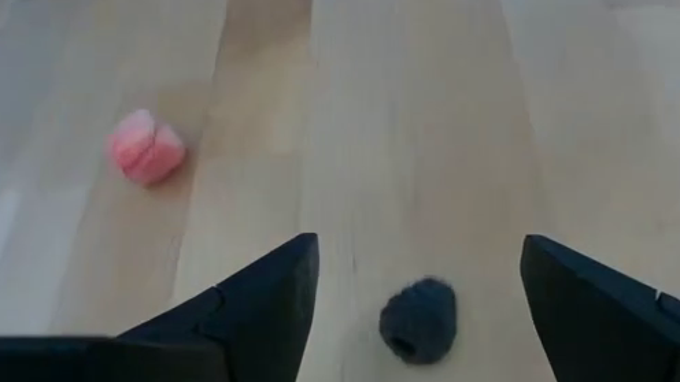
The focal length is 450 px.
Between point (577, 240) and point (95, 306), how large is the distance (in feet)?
0.575

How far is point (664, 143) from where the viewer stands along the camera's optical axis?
15.1 centimetres

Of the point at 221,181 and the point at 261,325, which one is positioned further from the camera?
the point at 221,181

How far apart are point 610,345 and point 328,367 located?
94mm

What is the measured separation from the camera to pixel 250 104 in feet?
0.672

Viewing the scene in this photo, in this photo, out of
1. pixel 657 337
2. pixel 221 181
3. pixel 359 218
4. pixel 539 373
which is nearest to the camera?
pixel 657 337

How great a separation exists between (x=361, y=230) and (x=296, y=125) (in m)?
0.058

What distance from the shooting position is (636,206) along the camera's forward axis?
0.471 ft

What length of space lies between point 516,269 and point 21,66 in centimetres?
27.3

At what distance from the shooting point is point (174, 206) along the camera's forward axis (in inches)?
7.38

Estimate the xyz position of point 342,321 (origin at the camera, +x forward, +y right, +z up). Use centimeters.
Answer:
(15.0, 0.1, -4.3)

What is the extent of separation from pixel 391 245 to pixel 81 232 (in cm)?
12.8

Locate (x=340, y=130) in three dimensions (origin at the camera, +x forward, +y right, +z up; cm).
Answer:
(18.7, 0.1, 2.5)

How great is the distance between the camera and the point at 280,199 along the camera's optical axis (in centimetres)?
17.8

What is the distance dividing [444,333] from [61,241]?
158 millimetres

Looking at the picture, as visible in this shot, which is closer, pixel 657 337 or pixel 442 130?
pixel 657 337

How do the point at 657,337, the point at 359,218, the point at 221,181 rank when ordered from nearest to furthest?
the point at 657,337 < the point at 359,218 < the point at 221,181

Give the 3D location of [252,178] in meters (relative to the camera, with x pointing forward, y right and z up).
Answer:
(0.185, -0.035, 0.005)

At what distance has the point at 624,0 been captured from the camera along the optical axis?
185 millimetres

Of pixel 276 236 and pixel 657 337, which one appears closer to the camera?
pixel 657 337

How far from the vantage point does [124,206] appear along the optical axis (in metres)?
0.193

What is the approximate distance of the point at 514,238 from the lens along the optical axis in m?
0.149

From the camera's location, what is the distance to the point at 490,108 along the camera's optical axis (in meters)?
0.175
